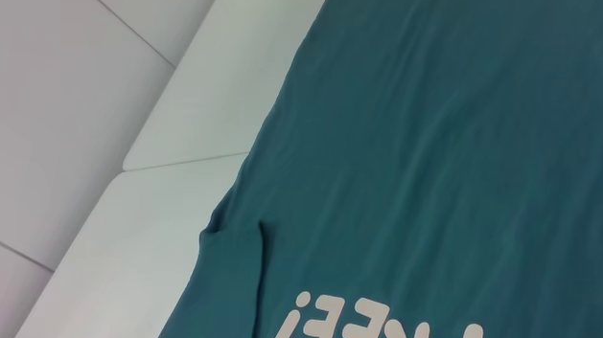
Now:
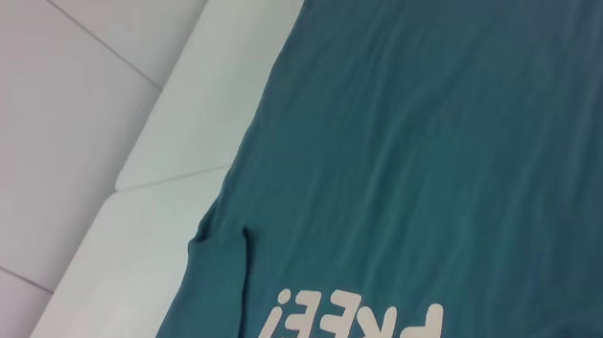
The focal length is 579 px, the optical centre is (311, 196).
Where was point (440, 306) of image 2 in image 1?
[480, 328]
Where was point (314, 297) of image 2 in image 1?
[337, 303]
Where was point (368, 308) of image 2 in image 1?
[397, 322]
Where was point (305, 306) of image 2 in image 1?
[326, 312]
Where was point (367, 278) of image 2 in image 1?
[396, 288]
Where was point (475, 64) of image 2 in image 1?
[523, 65]
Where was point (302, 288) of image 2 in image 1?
[323, 292]
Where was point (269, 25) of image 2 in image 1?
[293, 8]
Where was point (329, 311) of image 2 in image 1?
[353, 320]
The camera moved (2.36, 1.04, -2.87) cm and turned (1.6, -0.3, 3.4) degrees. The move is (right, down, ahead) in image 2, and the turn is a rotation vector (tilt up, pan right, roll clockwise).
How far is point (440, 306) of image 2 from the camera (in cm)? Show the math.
In image 1: (480, 328)
Lens distortion: small
Corrected for the turn = (480, 328) rotated by (-1.6, 0.3, -3.4) degrees = (492, 335)
Disparity in x = 492 - 440 = 52 px
Pixels from centre = 492 - 311 = 181 px
Depth = (focal length * move right - pixels from centre * move ahead) / disparity = (579 * 2.36 - 181 * (-2.87)) / 52 = (1366.44 - (-519.47)) / 52 = 1885.91 / 52 = 36.3 cm
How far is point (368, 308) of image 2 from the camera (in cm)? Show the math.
In image 1: (397, 322)
Lens distortion: small
Corrected for the turn = (397, 322) rotated by (-1.6, 0.3, -3.4) degrees = (409, 334)
Disparity in x = 409 - 368 = 41 px
Pixels from centre = 409 - 311 = 98 px
Depth = (focal length * move right - pixels from centre * move ahead) / disparity = (579 * 2.36 - 98 * (-2.87)) / 41 = (1366.44 - (-281.26)) / 41 = 1647.7 / 41 = 40.2 cm
